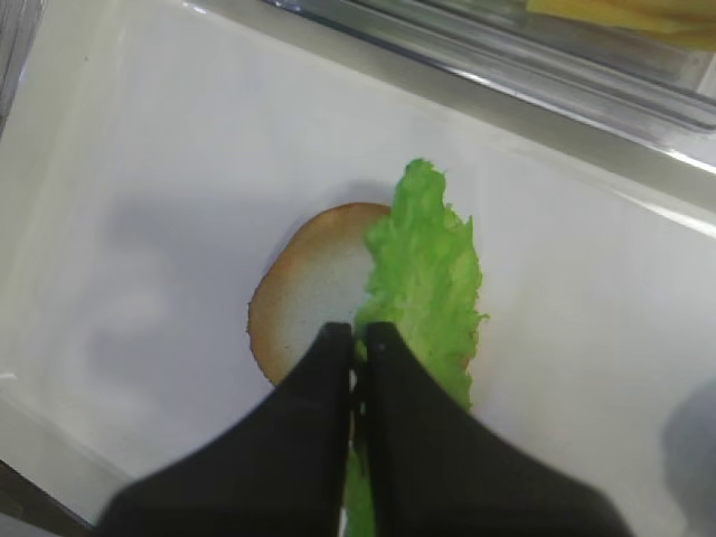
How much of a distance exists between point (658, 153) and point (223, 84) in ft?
0.609

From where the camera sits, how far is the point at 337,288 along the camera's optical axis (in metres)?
0.227

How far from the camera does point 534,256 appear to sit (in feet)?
0.731

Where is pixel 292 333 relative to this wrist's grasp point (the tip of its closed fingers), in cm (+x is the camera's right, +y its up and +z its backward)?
(-2.9, -1.0, -11.0)

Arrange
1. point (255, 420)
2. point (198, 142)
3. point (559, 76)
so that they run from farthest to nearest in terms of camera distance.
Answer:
1. point (198, 142)
2. point (559, 76)
3. point (255, 420)

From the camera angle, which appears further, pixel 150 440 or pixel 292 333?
pixel 150 440

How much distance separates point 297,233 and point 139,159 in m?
0.097

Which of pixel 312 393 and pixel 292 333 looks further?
pixel 292 333

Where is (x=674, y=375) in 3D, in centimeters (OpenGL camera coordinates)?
(11.9, -4.7, -21.0)

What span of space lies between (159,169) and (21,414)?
0.153m

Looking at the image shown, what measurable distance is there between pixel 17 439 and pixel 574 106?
30.3cm

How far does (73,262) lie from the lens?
0.284 m

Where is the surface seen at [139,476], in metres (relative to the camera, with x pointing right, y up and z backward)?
(-0.112, -0.113, -0.277)

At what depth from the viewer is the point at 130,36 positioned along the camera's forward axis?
0.271 metres

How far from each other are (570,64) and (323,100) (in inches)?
4.14

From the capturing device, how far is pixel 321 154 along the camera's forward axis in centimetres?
24.5

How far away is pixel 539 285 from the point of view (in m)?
0.223

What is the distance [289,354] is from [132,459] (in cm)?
11.4

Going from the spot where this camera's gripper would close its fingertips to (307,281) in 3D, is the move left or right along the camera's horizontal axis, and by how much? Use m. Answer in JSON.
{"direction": "left", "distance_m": 0.022}

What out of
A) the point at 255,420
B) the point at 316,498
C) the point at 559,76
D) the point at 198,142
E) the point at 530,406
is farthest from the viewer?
the point at 198,142

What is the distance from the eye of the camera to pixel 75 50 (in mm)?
270

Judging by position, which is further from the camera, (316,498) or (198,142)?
(198,142)

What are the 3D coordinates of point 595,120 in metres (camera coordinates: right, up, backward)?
(0.081, 0.045, -0.191)

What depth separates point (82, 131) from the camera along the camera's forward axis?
0.919 feet

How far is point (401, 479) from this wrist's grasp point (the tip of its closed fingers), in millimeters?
63

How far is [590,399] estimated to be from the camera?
219 mm

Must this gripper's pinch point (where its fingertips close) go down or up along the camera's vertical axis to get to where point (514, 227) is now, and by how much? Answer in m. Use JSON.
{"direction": "up", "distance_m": 0.035}
